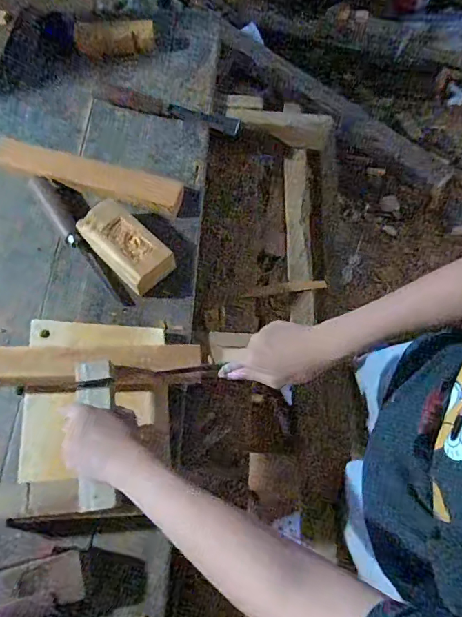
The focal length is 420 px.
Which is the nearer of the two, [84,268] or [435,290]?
[435,290]

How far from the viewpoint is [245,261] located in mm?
746

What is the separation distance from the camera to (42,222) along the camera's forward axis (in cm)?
65.2

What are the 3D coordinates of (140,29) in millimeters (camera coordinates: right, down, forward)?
(-176, -540, 817)

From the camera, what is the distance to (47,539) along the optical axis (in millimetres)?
494

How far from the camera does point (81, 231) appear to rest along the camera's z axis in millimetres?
633

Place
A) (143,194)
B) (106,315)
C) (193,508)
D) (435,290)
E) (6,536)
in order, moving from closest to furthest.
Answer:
(193,508) → (435,290) → (6,536) → (106,315) → (143,194)

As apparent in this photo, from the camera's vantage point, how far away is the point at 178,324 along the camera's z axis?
619mm

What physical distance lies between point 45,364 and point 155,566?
0.904 ft

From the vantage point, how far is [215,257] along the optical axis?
0.734 meters

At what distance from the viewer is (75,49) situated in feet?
2.632

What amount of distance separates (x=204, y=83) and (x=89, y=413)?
2.143 ft

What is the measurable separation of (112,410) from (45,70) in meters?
0.675

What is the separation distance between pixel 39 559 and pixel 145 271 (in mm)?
370

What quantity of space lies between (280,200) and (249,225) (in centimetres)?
8.7

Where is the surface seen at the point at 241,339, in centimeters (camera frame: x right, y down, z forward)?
(1.6, 4.6, 62.3)

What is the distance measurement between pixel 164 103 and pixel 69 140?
0.186 m

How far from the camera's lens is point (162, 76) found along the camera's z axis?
2.627 ft

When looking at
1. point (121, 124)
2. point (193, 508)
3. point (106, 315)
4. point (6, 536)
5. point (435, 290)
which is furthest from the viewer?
point (121, 124)

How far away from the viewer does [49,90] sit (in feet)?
2.549

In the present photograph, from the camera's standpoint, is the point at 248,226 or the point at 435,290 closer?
the point at 435,290

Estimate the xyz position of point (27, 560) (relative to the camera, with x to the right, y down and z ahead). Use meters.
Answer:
(-0.227, 0.281, 0.471)

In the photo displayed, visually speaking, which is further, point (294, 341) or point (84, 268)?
point (84, 268)
